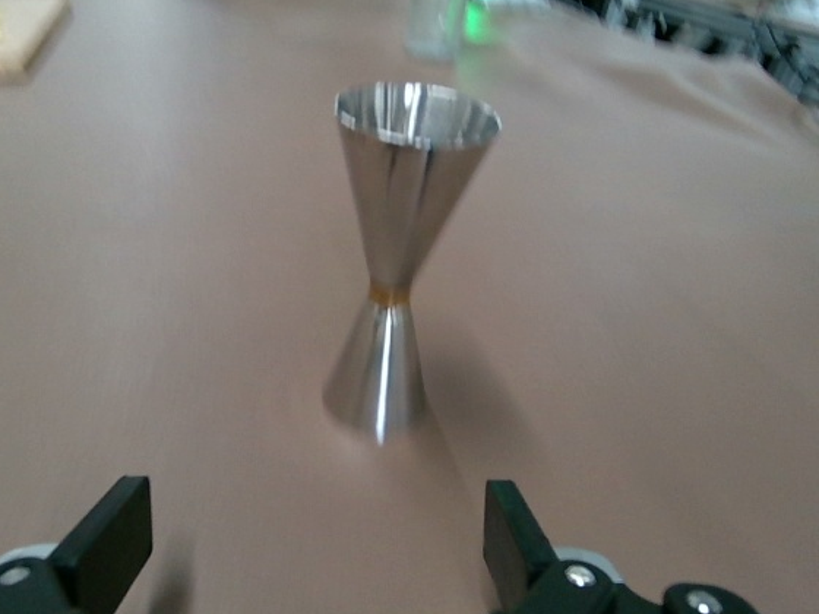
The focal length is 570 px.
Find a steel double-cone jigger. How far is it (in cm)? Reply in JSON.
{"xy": [417, 126], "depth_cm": 17.0}
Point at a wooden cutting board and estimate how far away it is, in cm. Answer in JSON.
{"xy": [31, 12], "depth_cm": 64.9}
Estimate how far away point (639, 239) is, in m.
0.35
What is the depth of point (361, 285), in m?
0.28
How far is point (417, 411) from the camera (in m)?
0.22
